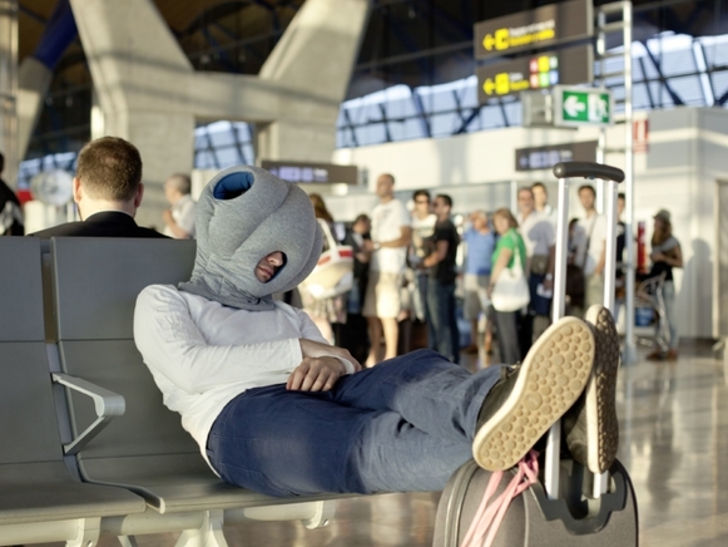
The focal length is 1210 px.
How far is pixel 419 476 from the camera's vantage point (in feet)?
7.63

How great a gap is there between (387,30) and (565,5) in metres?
19.2

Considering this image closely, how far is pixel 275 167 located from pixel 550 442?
14.8 m

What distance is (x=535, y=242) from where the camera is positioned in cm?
1096

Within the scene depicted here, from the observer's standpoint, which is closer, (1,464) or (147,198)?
(1,464)

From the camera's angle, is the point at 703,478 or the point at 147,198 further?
the point at 147,198

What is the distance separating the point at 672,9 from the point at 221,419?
983 inches

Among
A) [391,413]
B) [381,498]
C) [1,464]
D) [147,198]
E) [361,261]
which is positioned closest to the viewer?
[391,413]

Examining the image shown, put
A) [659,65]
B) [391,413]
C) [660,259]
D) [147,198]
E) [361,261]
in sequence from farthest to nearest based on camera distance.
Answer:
1. [659,65]
2. [147,198]
3. [660,259]
4. [361,261]
5. [391,413]

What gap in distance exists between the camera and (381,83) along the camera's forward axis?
3240 cm

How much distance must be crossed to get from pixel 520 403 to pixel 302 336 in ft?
4.09

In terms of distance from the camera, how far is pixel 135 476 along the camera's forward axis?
3040mm

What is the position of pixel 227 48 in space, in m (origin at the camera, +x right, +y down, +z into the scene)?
(-4.16, -6.85, 36.96)

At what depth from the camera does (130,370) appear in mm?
3161

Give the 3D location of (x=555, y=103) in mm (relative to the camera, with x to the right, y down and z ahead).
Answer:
(1974, -1748, 12574)

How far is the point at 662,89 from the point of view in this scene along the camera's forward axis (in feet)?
84.6

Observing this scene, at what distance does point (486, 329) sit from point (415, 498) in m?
9.16

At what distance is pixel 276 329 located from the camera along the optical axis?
313 cm

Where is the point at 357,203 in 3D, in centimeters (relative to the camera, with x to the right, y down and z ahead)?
(-10, -105, 1832)

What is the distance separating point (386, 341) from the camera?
10.1 metres

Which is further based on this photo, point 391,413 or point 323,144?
point 323,144

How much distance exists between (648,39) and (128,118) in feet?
46.1

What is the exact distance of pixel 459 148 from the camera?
708 inches
